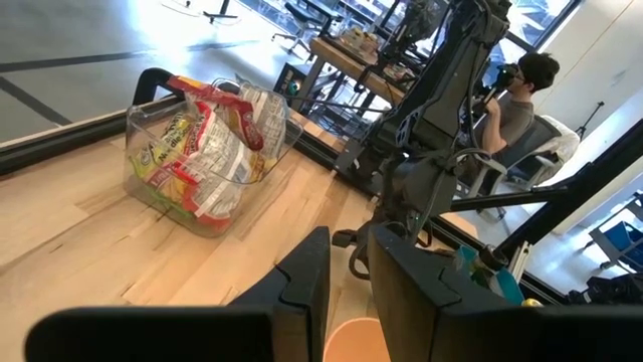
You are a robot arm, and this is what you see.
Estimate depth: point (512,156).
Approximately 2.35 m
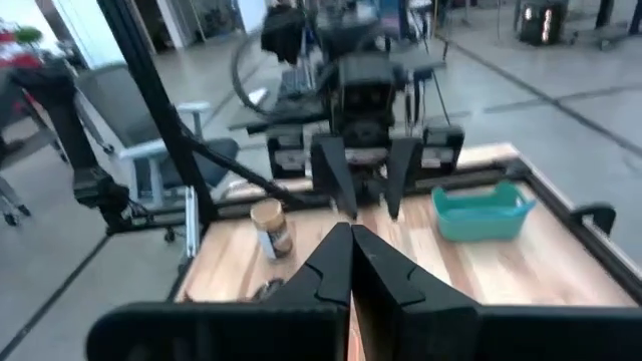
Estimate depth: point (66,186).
Approximately 3.18 m
